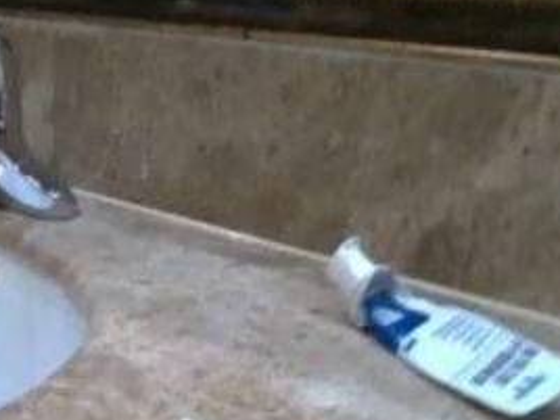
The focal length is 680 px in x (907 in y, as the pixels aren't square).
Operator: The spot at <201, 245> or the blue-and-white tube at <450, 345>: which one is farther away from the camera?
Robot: the spot at <201, 245>
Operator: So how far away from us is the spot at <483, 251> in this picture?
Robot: 511 mm
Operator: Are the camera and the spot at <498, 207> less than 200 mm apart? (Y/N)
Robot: N
